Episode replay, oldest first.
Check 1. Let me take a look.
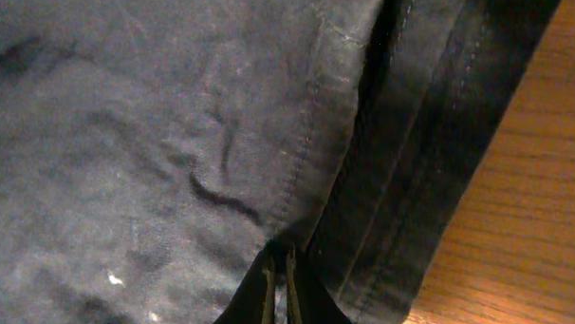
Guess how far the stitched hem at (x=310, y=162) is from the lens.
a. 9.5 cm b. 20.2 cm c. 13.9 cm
a
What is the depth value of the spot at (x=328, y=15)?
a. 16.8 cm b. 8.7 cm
b
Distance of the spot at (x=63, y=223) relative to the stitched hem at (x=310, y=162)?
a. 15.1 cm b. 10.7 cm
b
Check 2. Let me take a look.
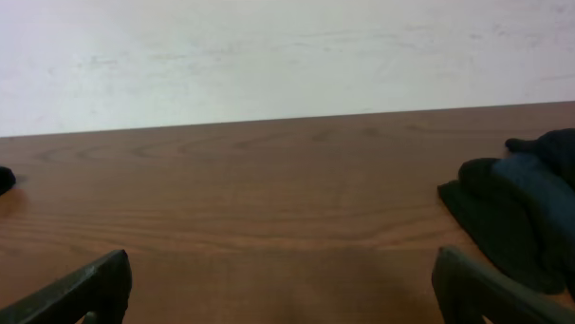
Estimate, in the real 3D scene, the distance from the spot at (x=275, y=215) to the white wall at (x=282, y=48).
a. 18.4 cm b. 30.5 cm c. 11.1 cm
b
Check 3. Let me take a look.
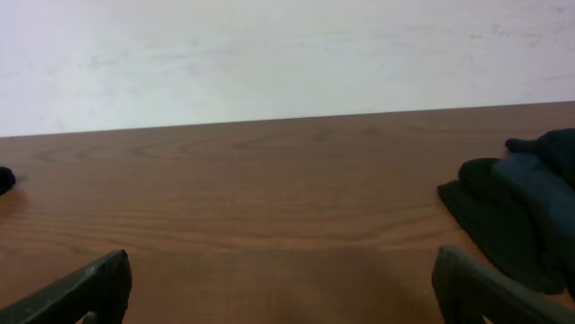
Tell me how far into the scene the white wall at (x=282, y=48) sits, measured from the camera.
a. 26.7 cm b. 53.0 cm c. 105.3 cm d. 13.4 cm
b
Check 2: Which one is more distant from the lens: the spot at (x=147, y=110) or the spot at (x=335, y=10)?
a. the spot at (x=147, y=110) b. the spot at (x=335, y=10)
a
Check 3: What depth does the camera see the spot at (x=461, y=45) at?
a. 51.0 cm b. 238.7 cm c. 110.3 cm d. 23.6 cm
a
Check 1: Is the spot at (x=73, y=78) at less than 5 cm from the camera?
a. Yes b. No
b
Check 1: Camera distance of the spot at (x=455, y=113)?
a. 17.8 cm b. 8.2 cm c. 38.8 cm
b
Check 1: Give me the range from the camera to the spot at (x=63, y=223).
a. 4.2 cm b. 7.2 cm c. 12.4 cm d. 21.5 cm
c
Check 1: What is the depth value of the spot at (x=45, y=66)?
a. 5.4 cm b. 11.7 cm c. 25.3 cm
b
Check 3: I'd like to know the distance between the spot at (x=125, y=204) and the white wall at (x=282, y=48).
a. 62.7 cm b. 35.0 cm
b
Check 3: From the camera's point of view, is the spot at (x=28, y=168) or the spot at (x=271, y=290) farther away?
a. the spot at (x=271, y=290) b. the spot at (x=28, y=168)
b
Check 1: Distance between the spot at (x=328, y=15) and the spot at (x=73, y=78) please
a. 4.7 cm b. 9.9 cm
b
